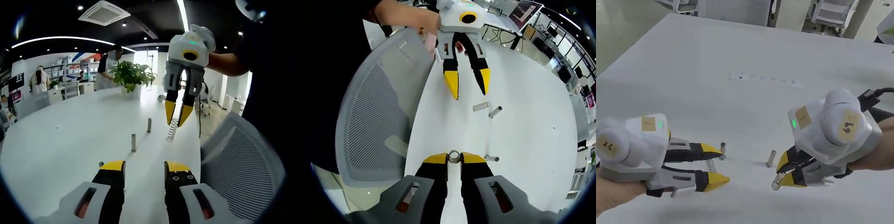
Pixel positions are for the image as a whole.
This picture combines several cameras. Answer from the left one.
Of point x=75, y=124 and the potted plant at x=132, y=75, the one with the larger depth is the potted plant at x=132, y=75.
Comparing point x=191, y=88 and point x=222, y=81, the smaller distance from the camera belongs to point x=191, y=88.
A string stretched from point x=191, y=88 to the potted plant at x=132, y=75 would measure 64cm.
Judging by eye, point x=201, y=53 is 11cm from the camera.
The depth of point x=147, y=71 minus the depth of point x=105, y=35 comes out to -245cm.
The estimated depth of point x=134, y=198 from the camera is 14cm.
